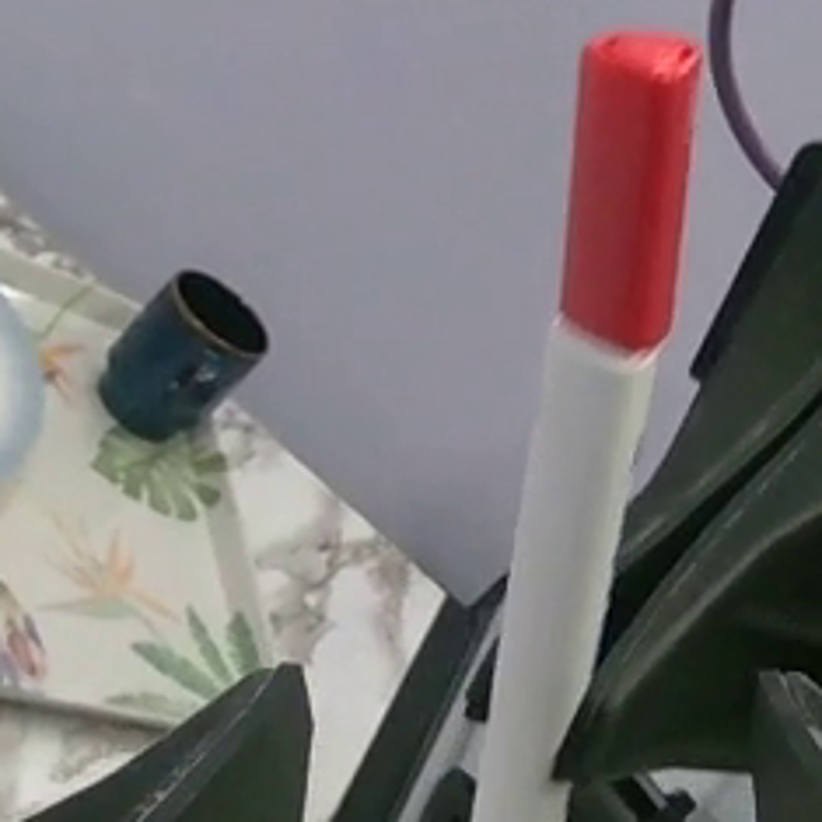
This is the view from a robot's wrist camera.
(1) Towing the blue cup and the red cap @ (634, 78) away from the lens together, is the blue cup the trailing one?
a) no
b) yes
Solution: a
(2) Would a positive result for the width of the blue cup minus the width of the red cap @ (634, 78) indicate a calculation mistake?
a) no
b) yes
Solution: a
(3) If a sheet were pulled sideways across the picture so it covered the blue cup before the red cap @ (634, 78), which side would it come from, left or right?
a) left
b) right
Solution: a
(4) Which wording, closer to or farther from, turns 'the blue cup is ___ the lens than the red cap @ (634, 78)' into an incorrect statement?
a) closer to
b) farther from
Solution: a
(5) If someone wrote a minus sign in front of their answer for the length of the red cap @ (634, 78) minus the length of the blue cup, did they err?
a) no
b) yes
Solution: a
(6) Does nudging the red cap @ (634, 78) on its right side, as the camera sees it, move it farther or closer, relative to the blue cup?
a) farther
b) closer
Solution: b
